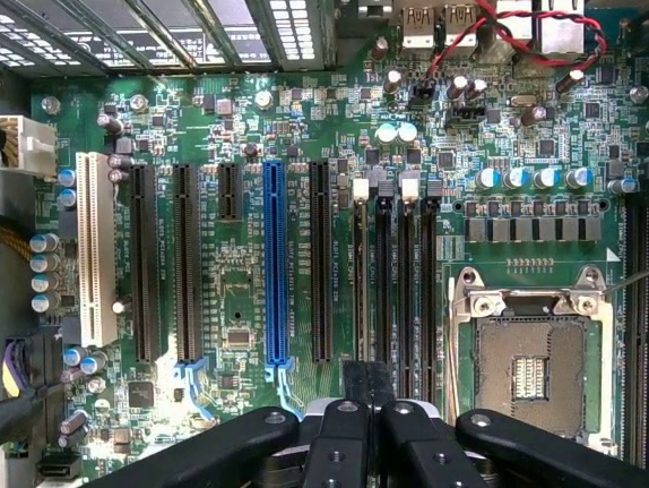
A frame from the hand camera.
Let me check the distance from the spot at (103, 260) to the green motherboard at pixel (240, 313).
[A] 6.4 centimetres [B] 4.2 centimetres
A
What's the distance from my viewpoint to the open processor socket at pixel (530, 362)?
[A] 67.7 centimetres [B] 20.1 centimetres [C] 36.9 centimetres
B
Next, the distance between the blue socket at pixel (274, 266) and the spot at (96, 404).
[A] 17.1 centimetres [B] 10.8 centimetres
B
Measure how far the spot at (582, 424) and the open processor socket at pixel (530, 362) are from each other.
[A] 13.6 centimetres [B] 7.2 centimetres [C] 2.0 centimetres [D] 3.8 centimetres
D
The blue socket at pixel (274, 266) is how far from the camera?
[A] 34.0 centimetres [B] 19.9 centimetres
B
